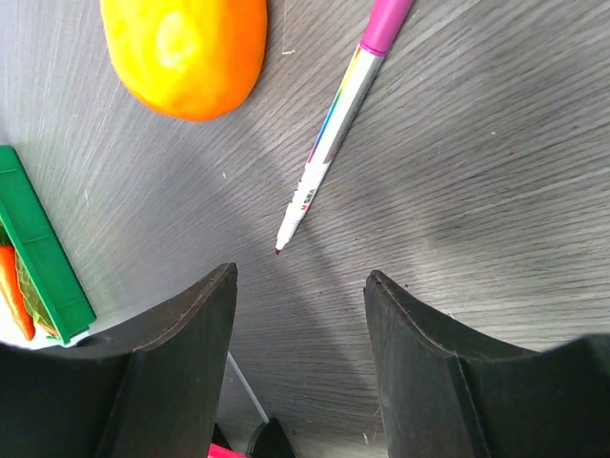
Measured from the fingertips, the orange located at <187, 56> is 9.9 centimetres away.
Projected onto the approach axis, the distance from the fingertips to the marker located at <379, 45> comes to 5.6 centimetres.
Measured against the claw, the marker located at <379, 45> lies right.
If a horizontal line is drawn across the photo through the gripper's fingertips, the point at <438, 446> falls below it.
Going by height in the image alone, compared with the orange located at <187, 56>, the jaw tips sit lower.
